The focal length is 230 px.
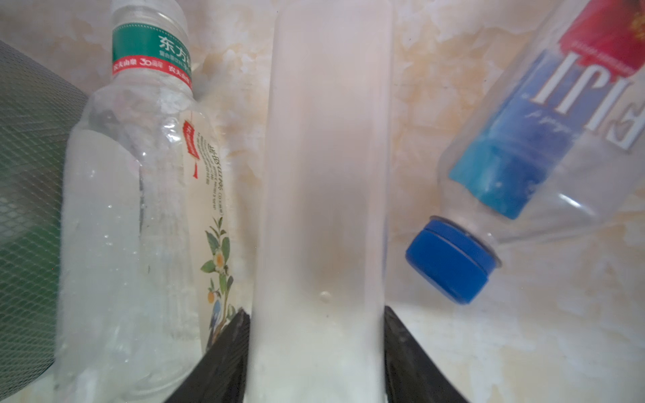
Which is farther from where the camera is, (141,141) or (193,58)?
(193,58)

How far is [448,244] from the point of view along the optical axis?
0.299ft

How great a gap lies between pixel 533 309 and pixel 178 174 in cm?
19.0

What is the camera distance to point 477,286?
91mm

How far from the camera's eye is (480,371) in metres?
0.12

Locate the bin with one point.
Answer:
[27,157]

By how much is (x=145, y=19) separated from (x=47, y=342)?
0.18m

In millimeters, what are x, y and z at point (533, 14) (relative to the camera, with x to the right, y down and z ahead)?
(135, -101, 138)

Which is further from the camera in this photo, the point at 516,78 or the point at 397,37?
the point at 397,37

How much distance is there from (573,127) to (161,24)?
0.20 m

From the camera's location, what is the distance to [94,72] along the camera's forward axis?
0.19 metres

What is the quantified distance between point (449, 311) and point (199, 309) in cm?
12.7

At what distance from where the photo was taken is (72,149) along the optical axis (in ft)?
0.35

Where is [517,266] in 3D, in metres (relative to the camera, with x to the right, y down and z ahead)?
(0.110, 0.038, 0.121)

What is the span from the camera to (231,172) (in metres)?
0.15

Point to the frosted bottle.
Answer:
(325, 157)

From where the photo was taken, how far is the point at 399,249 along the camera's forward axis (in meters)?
0.13

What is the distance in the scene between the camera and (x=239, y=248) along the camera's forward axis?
0.479ft

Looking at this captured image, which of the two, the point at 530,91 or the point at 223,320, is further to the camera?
the point at 223,320
